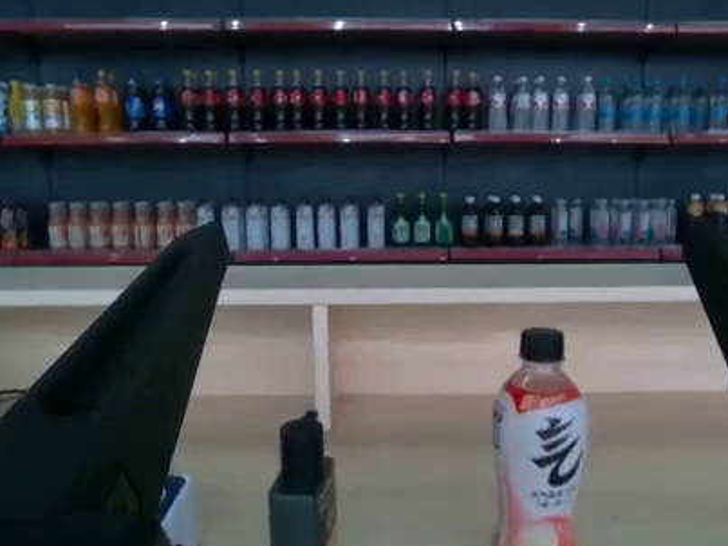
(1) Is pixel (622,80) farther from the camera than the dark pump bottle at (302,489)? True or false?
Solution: True
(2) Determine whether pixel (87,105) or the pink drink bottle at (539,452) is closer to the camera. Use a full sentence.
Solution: Out of pixel (87,105) and the pink drink bottle at (539,452), closest to the camera is the pink drink bottle at (539,452).
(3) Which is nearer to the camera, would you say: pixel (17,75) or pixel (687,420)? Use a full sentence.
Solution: Comparing how far pixel (17,75) and pixel (687,420) are from the camera, the nearer is pixel (687,420).
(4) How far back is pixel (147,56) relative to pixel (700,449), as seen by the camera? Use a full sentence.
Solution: The extra depth of pixel (147,56) over pixel (700,449) is 142.3 cm.
